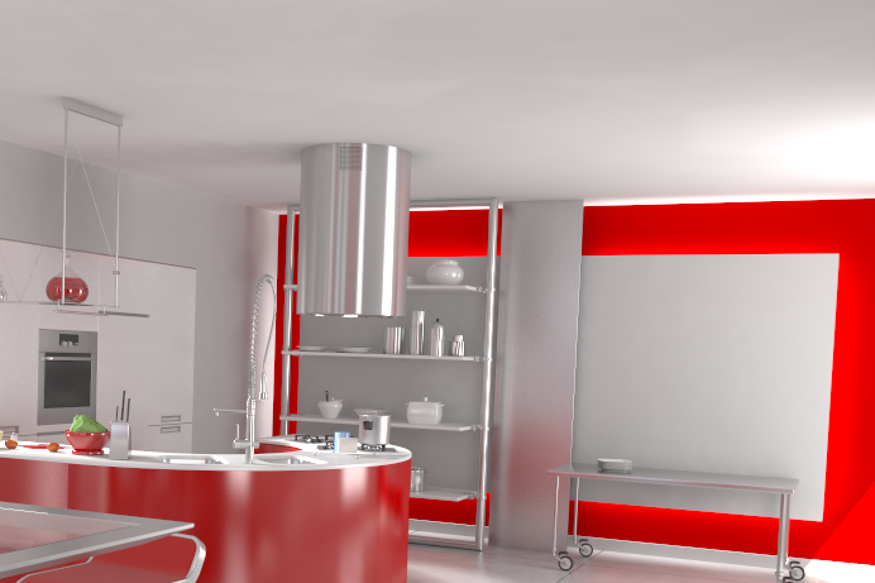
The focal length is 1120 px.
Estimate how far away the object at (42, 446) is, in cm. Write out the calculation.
Edges: (17, 446), (62, 447)
Real size ≈ 23.9 cm
Size in the image = √((62 - 17)² + (447 - 446)²) = 45 px
Depth = focal length · real size / size in the image = 1120 · 23.9 / 45 = 594.8 cm
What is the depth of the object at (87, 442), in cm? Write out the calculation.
Edges: (64, 432), (110, 433)
Real size ≈ 22.9 cm
Size in the image = √((110 - 64)² + (433 - 432)²) = 46 px
Depth = focal length · real size / size in the image = 1120 · 22.9 / 46 = 557.6 cm
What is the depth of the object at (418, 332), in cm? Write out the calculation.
Edges: (417, 309), (416, 355)
Real size ≈ 34.3 cm
Size in the image = √((417 - 416)² + (355 - 309)²) = 46 px
Depth = focal length · real size / size in the image = 1120 · 34.3 / 46 = 835.1 cm
